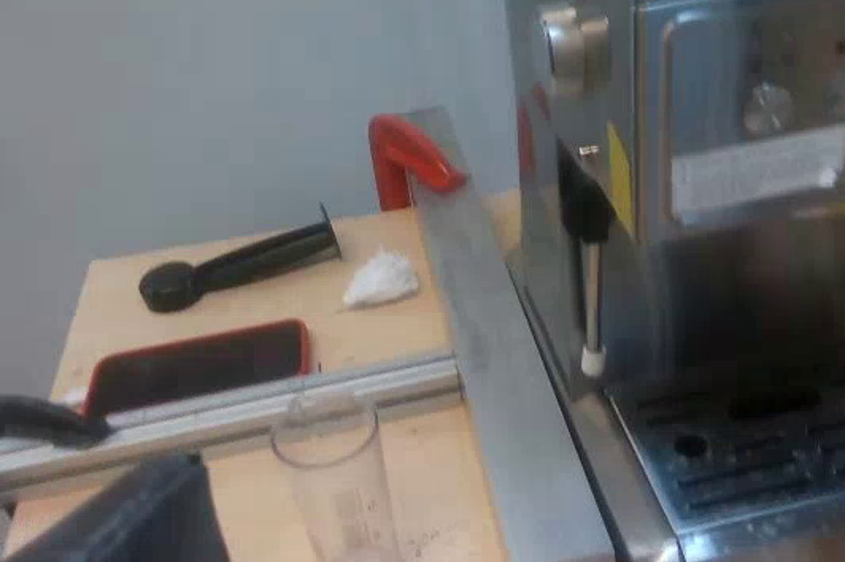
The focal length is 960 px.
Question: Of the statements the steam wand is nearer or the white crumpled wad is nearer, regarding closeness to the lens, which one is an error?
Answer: the white crumpled wad is nearer

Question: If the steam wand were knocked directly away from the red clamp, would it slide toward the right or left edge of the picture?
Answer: right

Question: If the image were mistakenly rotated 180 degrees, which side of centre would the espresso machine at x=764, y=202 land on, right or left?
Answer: left

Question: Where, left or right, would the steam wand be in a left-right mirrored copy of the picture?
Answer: left

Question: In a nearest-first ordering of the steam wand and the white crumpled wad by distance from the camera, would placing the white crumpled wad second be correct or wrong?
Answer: correct

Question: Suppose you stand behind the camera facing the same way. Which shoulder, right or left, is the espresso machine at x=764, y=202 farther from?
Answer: left

